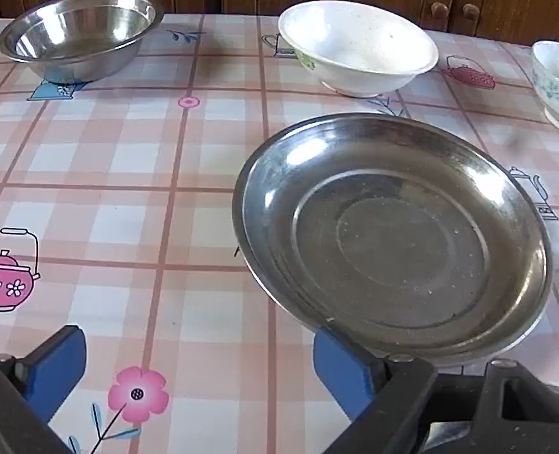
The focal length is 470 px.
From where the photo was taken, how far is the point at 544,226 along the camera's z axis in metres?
0.29

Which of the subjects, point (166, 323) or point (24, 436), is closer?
point (24, 436)

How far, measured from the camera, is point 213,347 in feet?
0.81

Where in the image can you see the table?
[102, 187]

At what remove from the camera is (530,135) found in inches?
16.79

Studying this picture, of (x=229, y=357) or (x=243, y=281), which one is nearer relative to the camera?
(x=229, y=357)

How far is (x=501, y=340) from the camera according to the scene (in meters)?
0.23

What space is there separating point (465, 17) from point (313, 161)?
0.53 m

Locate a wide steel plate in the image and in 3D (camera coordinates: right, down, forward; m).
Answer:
(392, 230), at (0.077, 0.002, 0.314)

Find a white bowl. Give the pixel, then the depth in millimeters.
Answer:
[358, 47], 468 millimeters

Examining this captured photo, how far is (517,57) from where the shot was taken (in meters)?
0.54

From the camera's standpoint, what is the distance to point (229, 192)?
0.33m

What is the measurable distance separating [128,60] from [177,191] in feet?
0.61

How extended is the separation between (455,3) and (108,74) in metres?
0.57

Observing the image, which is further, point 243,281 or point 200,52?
point 200,52

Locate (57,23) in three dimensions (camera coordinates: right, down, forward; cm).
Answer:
(-23.3, -22.4, 43.6)

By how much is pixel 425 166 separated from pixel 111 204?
9.20 inches

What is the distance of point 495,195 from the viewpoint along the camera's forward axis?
32.4 cm

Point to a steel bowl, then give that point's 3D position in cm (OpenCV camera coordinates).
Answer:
[80, 32], at (-20.8, -21.2, 44.4)

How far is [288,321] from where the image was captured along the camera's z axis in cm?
26.3

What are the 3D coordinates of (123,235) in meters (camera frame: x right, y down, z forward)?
(-0.101, 0.006, 0.294)
